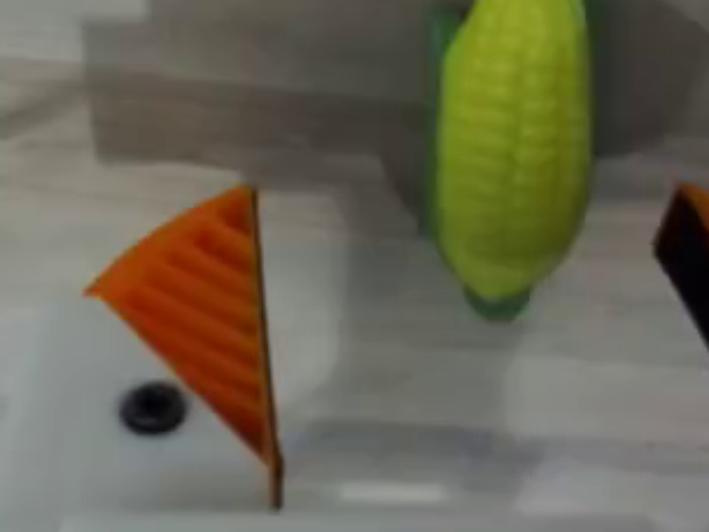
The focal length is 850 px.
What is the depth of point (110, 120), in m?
0.203
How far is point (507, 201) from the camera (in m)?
0.176
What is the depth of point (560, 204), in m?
0.177
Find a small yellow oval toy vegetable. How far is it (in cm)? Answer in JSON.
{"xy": [509, 180], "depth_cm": 17.2}
